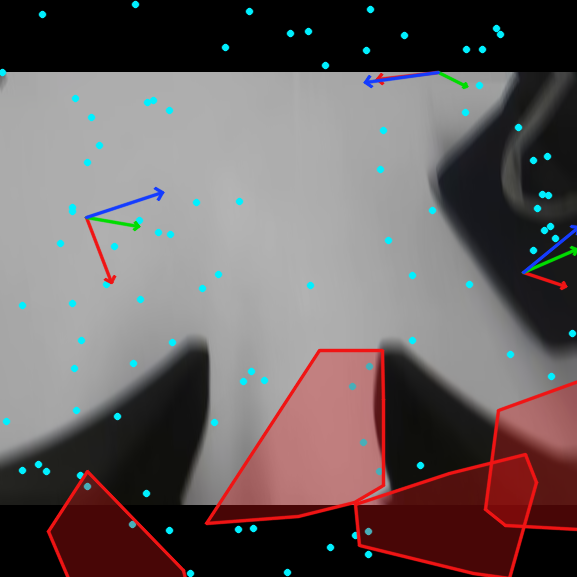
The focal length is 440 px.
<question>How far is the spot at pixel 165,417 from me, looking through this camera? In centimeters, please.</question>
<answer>8.2</answer>
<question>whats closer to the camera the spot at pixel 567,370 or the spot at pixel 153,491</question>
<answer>spot at pixel 153,491</answer>
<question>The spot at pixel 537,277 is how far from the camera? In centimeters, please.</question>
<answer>40.8</answer>
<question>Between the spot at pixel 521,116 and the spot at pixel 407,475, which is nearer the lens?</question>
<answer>spot at pixel 407,475</answer>
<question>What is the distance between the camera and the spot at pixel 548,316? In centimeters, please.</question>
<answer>40.9</answer>
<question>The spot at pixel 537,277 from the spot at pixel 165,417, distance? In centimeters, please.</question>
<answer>41.1</answer>
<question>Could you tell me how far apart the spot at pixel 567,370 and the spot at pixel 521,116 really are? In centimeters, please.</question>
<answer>22.4</answer>
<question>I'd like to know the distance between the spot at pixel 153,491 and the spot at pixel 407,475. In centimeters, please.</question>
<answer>5.2</answer>
